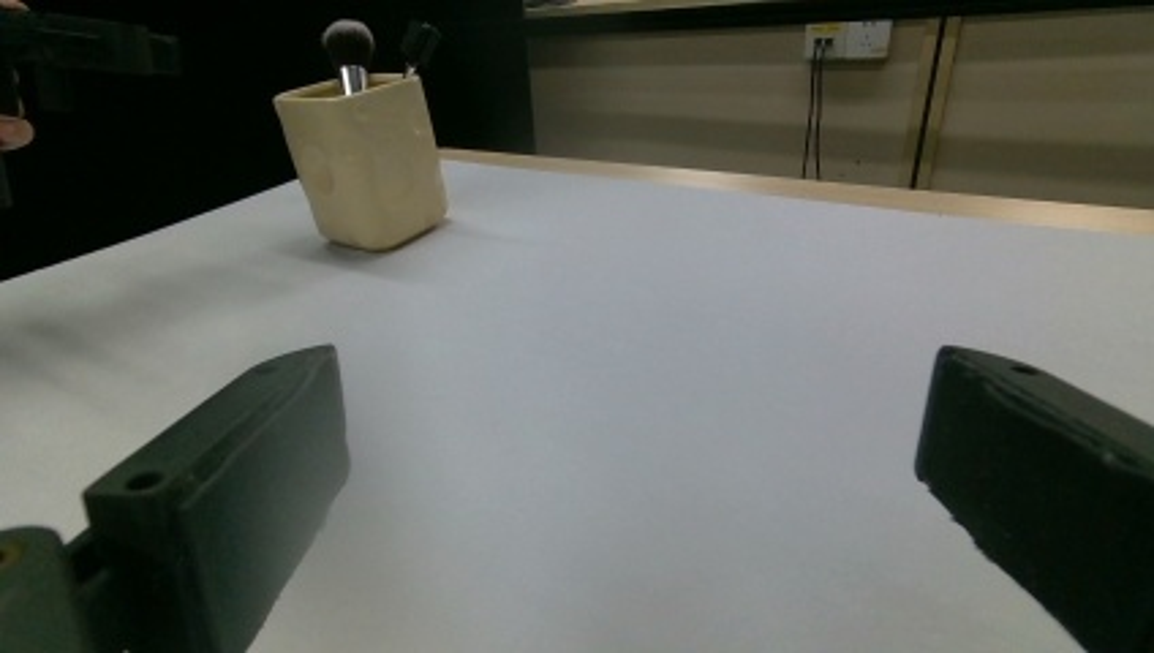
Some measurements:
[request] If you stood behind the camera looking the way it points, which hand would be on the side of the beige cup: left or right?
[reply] left
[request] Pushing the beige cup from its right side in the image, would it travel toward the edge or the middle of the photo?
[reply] the edge
